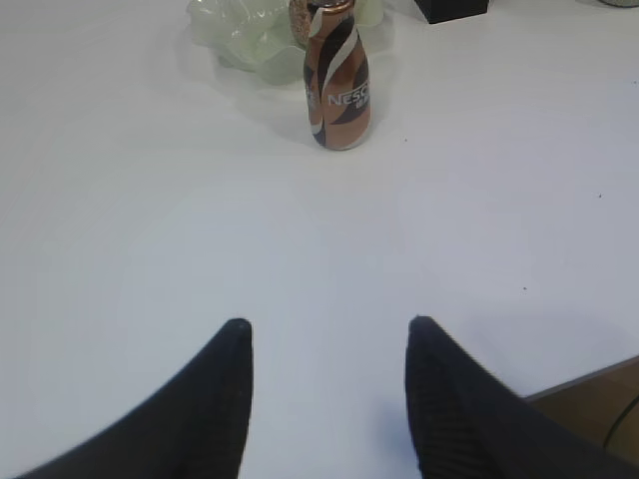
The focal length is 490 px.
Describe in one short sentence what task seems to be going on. The open, empty gripper seems to be getting ready to pick something up from the table.
So how far away from us is the coffee near (x=338, y=84) in this picture? Close to 411 mm.
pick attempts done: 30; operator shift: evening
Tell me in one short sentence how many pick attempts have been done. 30 pick attempts have been done.
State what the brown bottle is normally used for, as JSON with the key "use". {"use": "holding a drink"}
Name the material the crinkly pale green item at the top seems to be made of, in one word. Plastic
